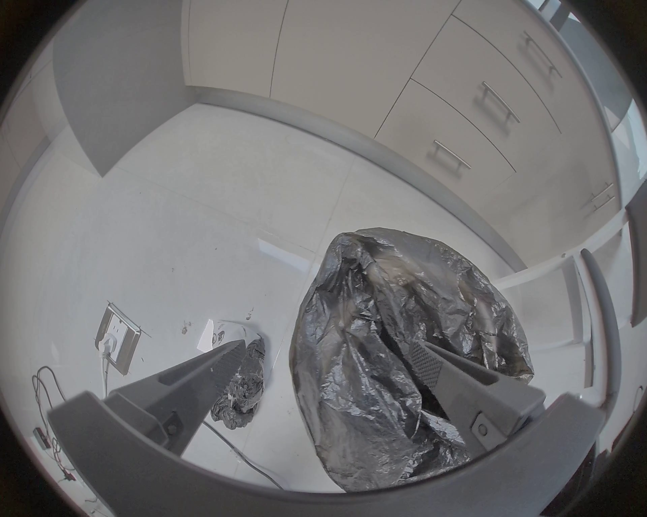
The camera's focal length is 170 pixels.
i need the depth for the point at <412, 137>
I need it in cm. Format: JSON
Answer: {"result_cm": 43}
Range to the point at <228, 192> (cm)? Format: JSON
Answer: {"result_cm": 40}
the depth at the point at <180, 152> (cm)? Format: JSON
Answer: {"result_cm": 40}
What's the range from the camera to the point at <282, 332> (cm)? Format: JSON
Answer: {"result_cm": 32}
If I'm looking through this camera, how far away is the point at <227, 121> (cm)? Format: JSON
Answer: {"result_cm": 50}
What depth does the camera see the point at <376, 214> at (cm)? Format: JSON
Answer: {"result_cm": 51}
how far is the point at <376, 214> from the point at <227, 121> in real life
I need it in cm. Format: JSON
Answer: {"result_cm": 65}
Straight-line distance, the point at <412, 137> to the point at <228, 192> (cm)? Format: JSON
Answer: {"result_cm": 56}
